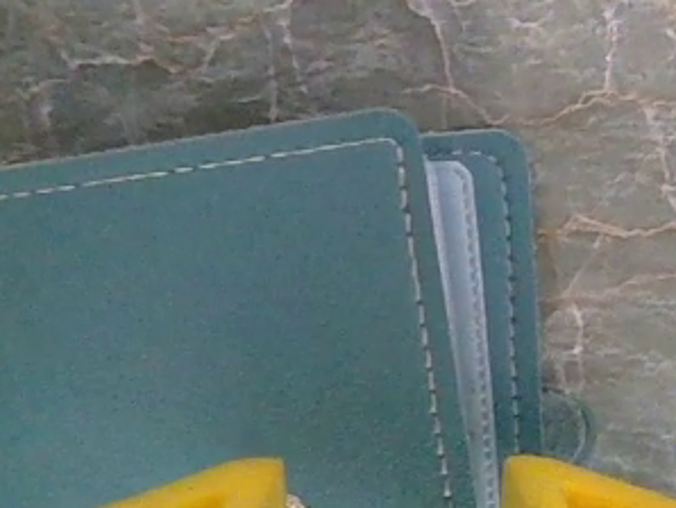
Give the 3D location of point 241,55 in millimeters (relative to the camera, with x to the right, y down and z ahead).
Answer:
(-14, -29, 127)

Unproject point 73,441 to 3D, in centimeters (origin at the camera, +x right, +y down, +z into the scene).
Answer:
(-3.4, 2.4, 12.1)

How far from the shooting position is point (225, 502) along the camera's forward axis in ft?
0.274

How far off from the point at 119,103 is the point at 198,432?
0.159 feet

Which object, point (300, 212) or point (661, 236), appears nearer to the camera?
point (300, 212)

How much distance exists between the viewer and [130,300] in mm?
115

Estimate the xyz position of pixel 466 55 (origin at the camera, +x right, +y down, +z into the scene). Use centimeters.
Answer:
(1.9, -2.9, 12.6)

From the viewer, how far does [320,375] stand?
115 mm

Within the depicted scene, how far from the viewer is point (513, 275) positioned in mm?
128

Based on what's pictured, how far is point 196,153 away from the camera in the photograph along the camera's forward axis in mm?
110

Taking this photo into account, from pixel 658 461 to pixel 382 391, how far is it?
0.054 meters

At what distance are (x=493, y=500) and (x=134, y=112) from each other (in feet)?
0.245

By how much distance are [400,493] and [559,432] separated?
3.4cm

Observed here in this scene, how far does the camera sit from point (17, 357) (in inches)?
4.68

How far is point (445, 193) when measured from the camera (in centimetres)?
12.2

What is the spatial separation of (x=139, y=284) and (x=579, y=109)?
0.066 meters

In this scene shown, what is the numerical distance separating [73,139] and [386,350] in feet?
0.185

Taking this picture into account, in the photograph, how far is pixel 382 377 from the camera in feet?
0.376

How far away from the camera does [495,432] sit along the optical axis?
0.418ft
